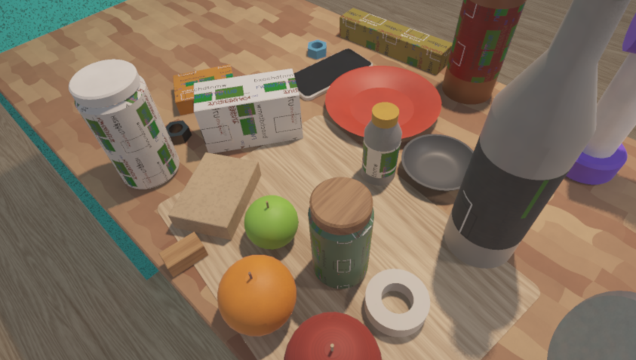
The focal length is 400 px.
[request] Judging from the image, how far is the point at (389, 14) from the point at (588, 13)?
1: 127.5 cm
2: 246.8 cm
3: 65.9 cm
4: 477.6 cm
[reply] 2
[request] How far away from the viewer does the jar at (340, 231) sit?
1: 64.3 cm
2: 33.5 cm
[reply] 2
[request] Which has more distance from the camera: the phone at (327, 72) or the point at (588, 13)?
1: the phone at (327, 72)
2: the point at (588, 13)
[reply] 1
